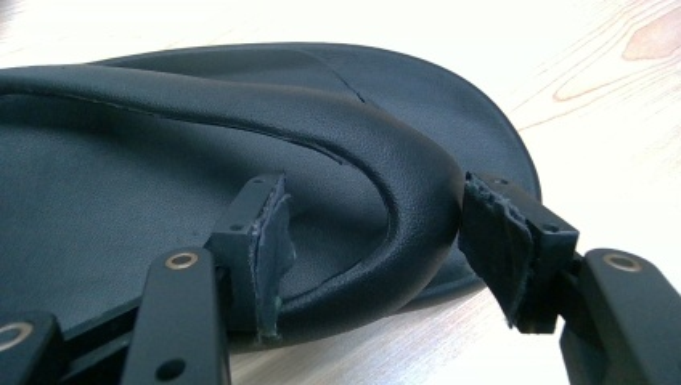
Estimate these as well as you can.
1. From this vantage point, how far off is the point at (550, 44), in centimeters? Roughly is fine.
19 centimeters
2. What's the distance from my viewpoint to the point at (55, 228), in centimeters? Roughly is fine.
12 centimeters
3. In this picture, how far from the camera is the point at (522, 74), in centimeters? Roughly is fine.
18 centimeters
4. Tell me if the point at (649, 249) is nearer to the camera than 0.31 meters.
yes
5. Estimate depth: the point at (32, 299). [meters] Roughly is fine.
0.11 meters
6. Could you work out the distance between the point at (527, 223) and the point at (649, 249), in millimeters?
149 millimeters
